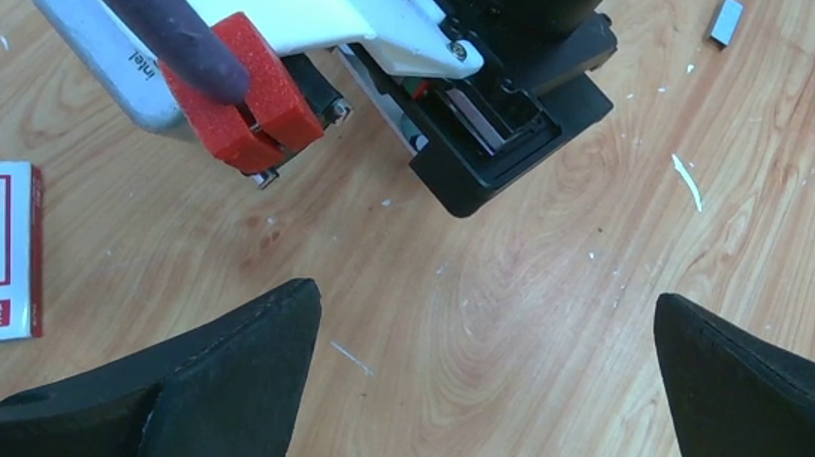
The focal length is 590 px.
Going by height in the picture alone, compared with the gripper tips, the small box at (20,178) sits higher.
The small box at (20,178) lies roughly 19.7 centimetres from the fingertips.
